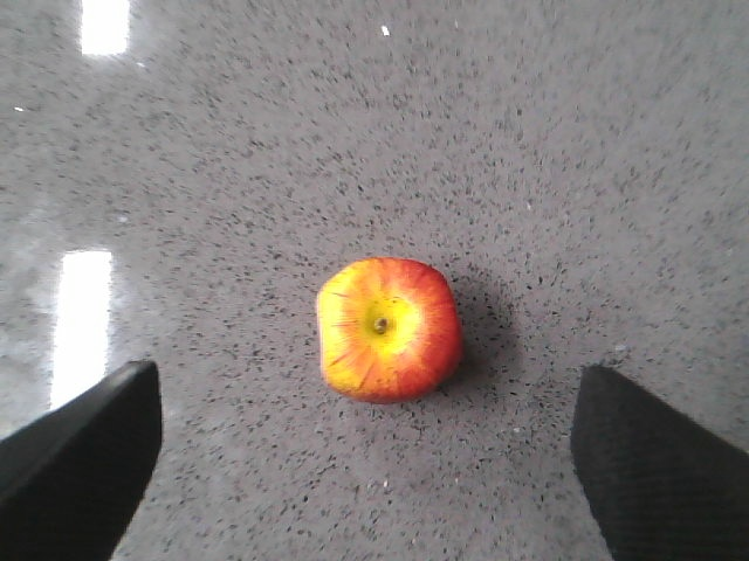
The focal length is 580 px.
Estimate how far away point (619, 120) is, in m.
0.335
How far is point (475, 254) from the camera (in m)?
0.318
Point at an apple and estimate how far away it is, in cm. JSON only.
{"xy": [389, 324], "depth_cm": 24.9}
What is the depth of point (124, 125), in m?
0.347
